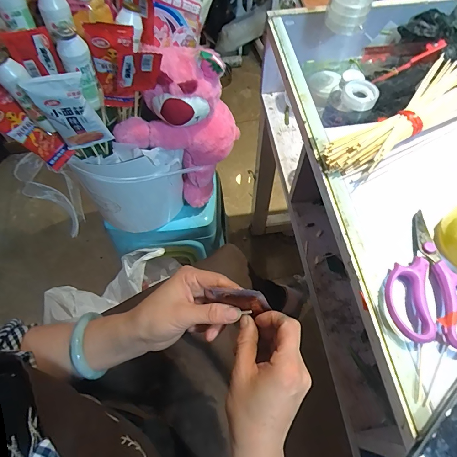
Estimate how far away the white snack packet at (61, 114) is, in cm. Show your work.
Edges: (46, 75), (83, 148)
Physical size ≈ 11.7 cm
Size in pixels = √((83 − 46)² + (148 − 75)²) = 82 px
Focal length ≈ 330 px
Depth = focal length × physical size / size in pixels = 330 × 11.7 / 82 = 47.1 cm
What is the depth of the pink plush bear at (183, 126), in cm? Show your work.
Edges: (190, 47), (190, 206)
Physical size ≈ 30.4 cm
Size in pixels = 206 − 47 = 159 px
Depth = focal length × physical size / size in pixels = 330 × 30.4 / 159 = 63.1 cm
